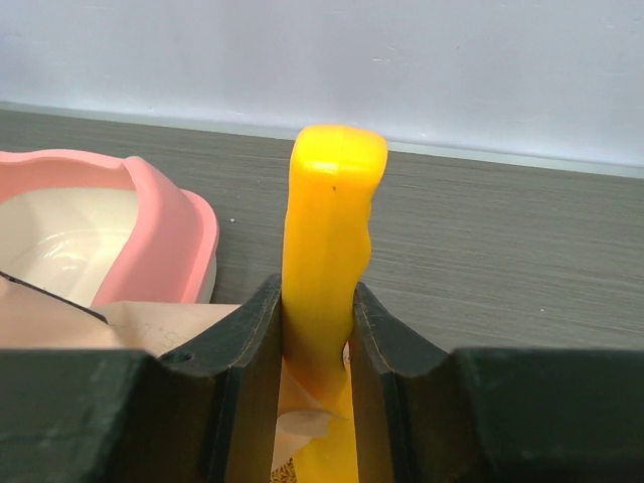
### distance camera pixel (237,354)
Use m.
0.078 m.

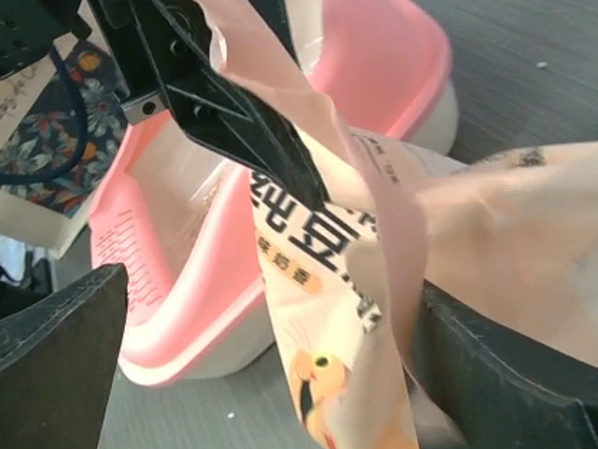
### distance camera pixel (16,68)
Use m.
0.302 m.

